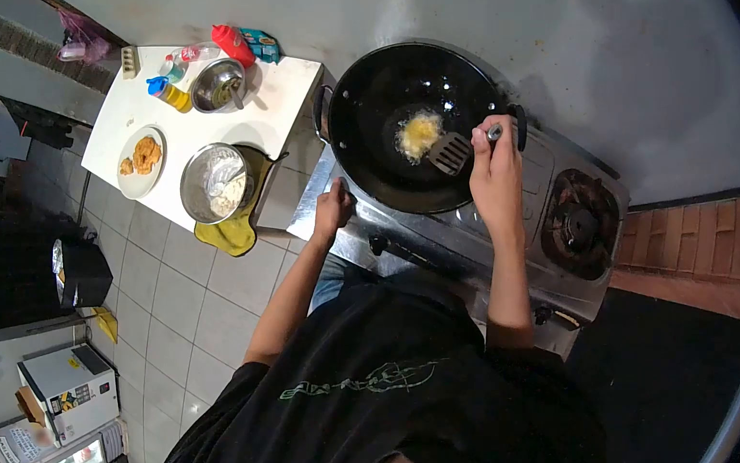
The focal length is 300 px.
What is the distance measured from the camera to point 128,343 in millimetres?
1649

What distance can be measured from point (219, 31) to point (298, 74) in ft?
0.893

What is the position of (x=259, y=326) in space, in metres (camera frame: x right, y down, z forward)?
(-0.164, 0.145, 0.407)

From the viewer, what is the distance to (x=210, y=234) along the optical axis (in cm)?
75.4

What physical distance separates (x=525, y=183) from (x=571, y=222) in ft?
0.525

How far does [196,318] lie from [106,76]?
1930mm

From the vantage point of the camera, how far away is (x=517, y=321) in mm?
356

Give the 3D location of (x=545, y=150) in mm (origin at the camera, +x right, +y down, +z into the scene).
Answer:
(400, -178, 562)

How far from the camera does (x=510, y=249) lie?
0.331 m

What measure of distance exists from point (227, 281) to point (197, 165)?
40.16 inches

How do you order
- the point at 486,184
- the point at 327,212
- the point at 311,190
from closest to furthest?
the point at 486,184
the point at 327,212
the point at 311,190

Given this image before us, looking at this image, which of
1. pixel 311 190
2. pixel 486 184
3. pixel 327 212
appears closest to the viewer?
pixel 486 184

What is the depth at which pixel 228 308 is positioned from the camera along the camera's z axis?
155.6cm

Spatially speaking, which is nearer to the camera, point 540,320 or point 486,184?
point 486,184

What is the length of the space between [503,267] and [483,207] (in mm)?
81

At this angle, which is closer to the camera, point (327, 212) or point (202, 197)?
point (327, 212)

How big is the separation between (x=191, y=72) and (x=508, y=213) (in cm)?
107.1

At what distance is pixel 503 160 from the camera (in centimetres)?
29.6

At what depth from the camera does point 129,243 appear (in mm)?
1676

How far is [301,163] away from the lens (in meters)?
1.510

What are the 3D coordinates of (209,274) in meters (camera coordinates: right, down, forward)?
(-0.943, 0.259, 1.559)

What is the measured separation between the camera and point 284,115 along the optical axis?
75.2 cm

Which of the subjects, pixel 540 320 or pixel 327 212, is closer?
pixel 327 212
